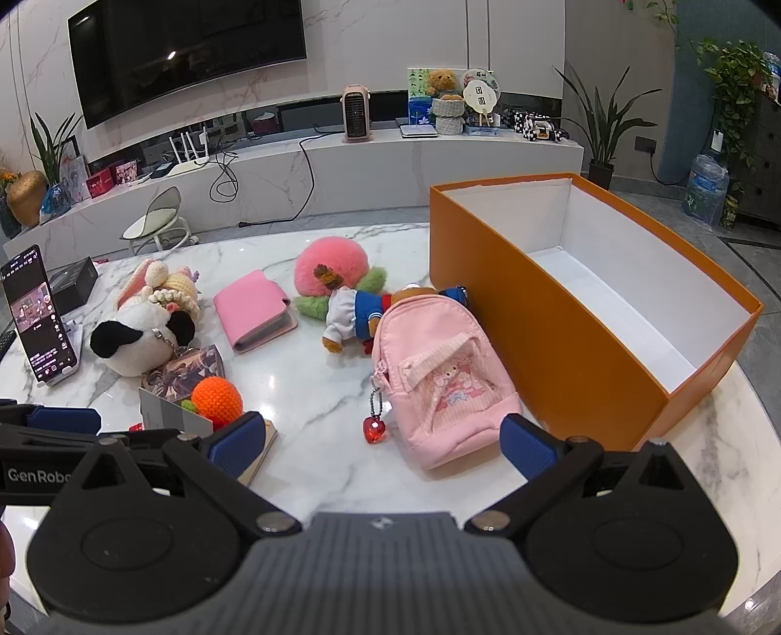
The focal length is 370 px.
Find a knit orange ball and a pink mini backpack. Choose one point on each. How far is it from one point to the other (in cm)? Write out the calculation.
Knit orange ball: at (218, 400), depth ≈ 25.0 cm
Pink mini backpack: at (448, 389), depth ≈ 25.7 cm
Offset in the image plane ≈ 17.0 cm
Depth offset = 25.7 − 25.0 = 0.7 cm
Total distance = √(offset in the image plane² + depth offset²) = √(17.0² + 0.7²) = 17.0 cm
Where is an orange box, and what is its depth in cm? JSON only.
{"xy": [586, 287], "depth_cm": 40.3}
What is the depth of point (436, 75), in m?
1.29
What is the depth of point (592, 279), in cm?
41.4
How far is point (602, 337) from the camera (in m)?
0.19
